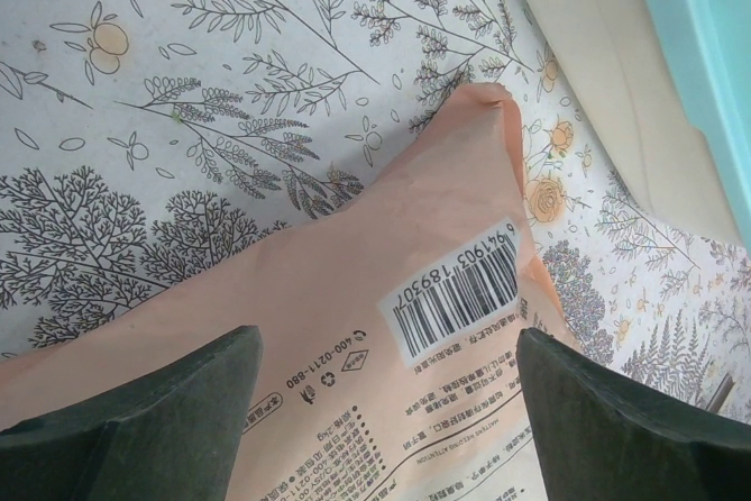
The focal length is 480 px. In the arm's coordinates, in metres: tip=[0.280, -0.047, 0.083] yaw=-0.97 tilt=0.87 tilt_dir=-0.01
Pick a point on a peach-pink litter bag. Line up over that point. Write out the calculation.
Peach-pink litter bag: at (388, 294)
Spot straight below the gripper: (351, 317)
Gap right in the image ≈ 0.014 m
Gap up in the image ≈ 0.006 m
Image right, in the arm's axes = (cos(yaw), sin(yaw)) = (cos(-0.97), sin(-0.97)) = (0.565, -0.825)
Image up, in the arm's axes = (-sin(yaw), cos(yaw)) = (0.825, 0.565)
Move = gap right × image right + gap up × image up = 0.014 × (0.565, -0.825) + 0.006 × (0.825, 0.565) = (0.013, -0.008) m
Target = tip + move = (0.280, -0.047) + (0.013, -0.008) = (0.293, -0.055) m
Length of the move = √(0.013² + (-0.008)²) = 0.015 m
Lined up before moving (within 0.02 m)? 0.015 < 0.02, so yes
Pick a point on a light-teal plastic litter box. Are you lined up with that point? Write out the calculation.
Light-teal plastic litter box: at (720, 84)
Spot straight below the gripper: (351, 317)
Gap right in the image ≈ 0.146 m
Gap up in the image ≈ 0.086 m
Image right, in the arm's axes = (cos(yaw), sin(yaw)) = (cos(-0.97), sin(-0.97)) = (0.565, -0.825)
Image up, in the arm's axes = (-sin(yaw), cos(yaw)) = (0.825, 0.565)
Move = gap right × image right + gap up × image up = 0.146 × (0.565, -0.825) + 0.086 × (0.825, 0.565) = (0.153, -0.072) m
Target = tip + move = (0.280, -0.047) + (0.153, -0.072) = (0.433, -0.119) m
Length of the move = √(0.153² + (-0.072)²) = 0.169 m
Lined up (within 0.02 m)? 0.169 ≥ 0.02, so no
